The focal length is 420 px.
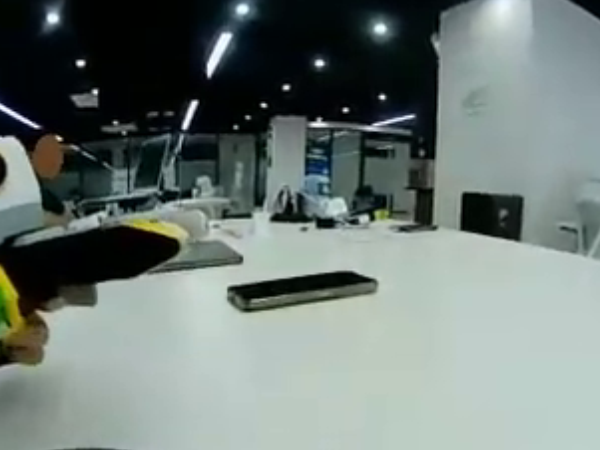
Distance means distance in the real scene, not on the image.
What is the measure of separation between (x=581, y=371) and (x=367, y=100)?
19.695 feet

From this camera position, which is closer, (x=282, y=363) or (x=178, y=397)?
(x=178, y=397)

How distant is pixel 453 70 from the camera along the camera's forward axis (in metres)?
3.049

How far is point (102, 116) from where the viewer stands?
6035 millimetres

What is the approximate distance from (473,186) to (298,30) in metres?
2.675

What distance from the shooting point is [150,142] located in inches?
76.17

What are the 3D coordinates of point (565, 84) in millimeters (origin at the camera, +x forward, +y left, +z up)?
(2429, -1770, 1105)

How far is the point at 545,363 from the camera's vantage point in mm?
265

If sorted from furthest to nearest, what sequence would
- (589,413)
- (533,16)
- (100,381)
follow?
1. (533,16)
2. (100,381)
3. (589,413)

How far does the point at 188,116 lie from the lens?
20.034 feet

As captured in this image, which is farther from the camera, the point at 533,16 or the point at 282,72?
the point at 282,72

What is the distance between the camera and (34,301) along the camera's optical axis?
0.697 feet

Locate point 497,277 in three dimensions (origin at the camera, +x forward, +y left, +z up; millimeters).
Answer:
(565, -289, -72)

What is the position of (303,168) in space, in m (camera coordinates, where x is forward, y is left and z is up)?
(6.145, -0.040, 0.836)

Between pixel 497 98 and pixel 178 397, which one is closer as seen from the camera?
pixel 178 397

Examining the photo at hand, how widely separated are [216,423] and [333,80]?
575.4cm

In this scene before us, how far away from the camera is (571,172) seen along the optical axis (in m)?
2.488

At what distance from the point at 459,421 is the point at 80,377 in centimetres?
27.0

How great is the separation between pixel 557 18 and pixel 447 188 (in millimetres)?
1618

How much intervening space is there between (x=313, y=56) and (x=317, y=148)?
5.173ft

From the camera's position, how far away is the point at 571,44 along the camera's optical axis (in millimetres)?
2429

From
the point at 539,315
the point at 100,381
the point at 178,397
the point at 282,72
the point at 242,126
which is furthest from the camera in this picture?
the point at 242,126

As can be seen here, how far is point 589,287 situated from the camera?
0.499m
